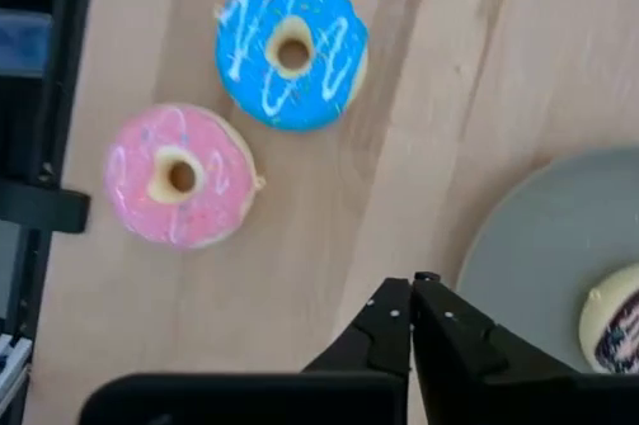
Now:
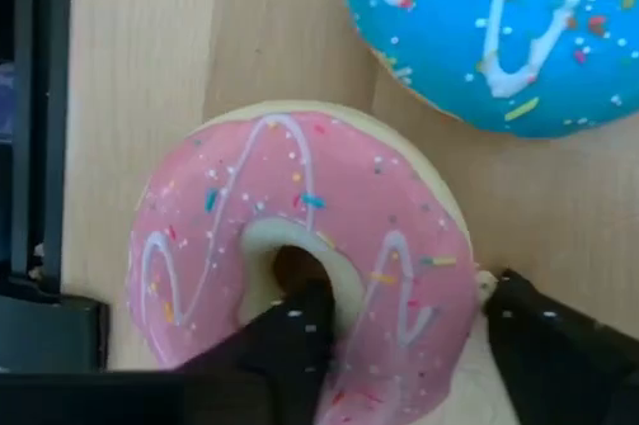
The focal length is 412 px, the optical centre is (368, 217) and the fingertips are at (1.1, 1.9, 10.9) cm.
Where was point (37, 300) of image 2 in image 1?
[49, 190]
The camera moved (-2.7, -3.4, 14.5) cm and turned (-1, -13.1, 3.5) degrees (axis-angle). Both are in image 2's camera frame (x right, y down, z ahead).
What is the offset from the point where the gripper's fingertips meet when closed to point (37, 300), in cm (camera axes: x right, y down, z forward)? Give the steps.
Match in image 1: (49, 190)
Lens distortion: small
Corrected for the turn = (49, 190) rotated by (1, 13.1, -3.5) degrees = (178, 201)
Shift in x = 178 - 37 = 141 px
Pixels from centre = 178 - 368 = -190 px
Depth = (focal length * move right - pixels from centre * move ahead) / shift = (412 * (-2.7) - (-190) * 14.5) / 141 = (-1112.4 - (-2755)) / 141 = 1642.6 / 141 = 11.6 cm
Right of the camera: about -9.5 cm
Down from the camera: about 2.4 cm
Offset = (right, down, depth) - fingertips = (-9.5, 2.4, 11.6) - (1.1, 1.9, 10.9) = (-10.6, 0.5, 0.7) cm
Between the fingers? no
